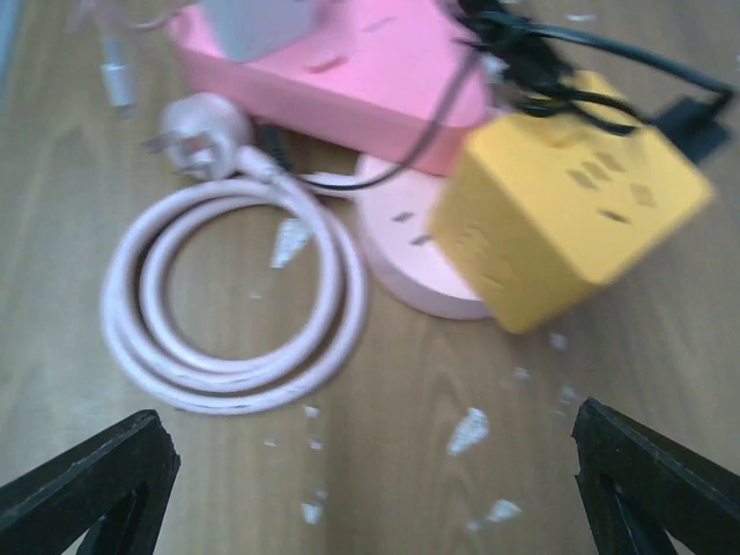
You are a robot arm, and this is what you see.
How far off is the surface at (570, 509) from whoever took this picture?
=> 19.2 centimetres
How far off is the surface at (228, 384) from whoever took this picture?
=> 18.0 centimetres
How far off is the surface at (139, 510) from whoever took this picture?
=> 8.3 centimetres
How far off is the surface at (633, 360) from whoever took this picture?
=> 22.0 centimetres
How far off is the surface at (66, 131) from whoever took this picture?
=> 21.1 centimetres
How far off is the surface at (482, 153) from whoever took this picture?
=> 13.6 centimetres
